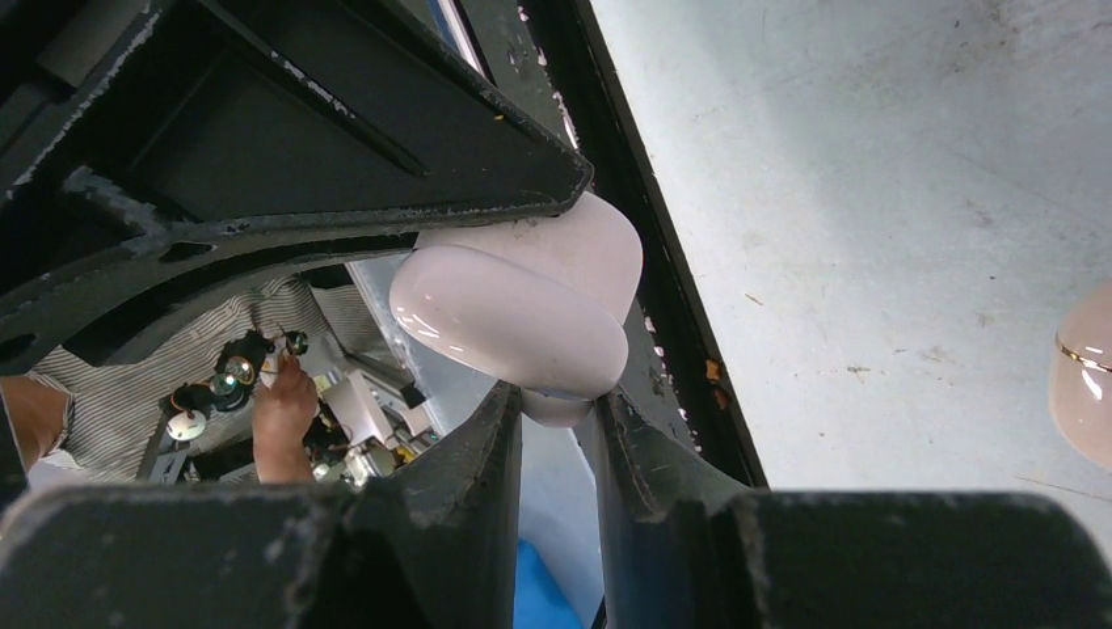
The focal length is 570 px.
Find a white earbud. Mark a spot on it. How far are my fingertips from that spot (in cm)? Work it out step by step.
Where the fingertips would meet: at (557, 383), depth ≈ 14.9 cm
White earbud: at (512, 291), depth ≈ 11.0 cm
Forward = object depth − fingertip depth = 11.0 − 14.9 = -3.9 cm
Right of the fingertips ≈ -0.9 cm
Down from the fingertips ≈ -2.3 cm
Straight-line distance = √(forward² + right² + down²) = √((-3.9)² + (-0.9)² + (-2.3)²) = 4.6 cm
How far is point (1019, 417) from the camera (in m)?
0.140
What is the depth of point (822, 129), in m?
0.145
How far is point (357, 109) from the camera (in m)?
0.112
